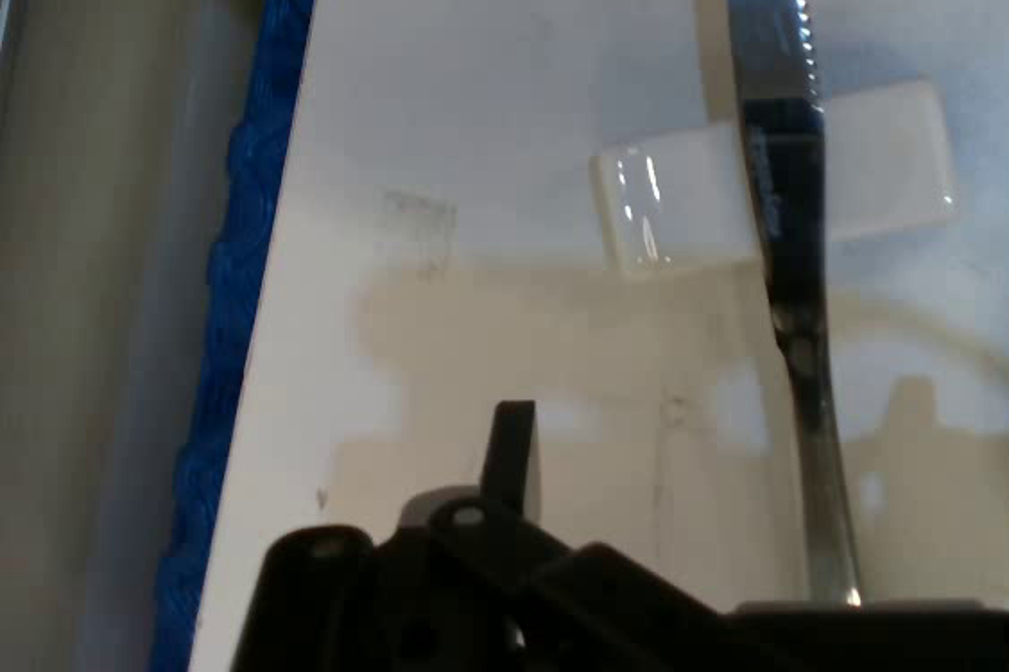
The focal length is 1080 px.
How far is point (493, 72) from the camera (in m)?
0.26
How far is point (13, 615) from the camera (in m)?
0.61
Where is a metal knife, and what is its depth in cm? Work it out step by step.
Pixel: (785, 151)
Edges: (755, 210), (825, 203)
Span in the image = √((825 − 755)² + (210 − 203)²) = 70 px
True span ≈ 1.4 cm
Depth = focal length × true span / span in the image = 1080 × 1.4 / 70 = 21.6 cm
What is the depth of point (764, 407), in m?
0.25
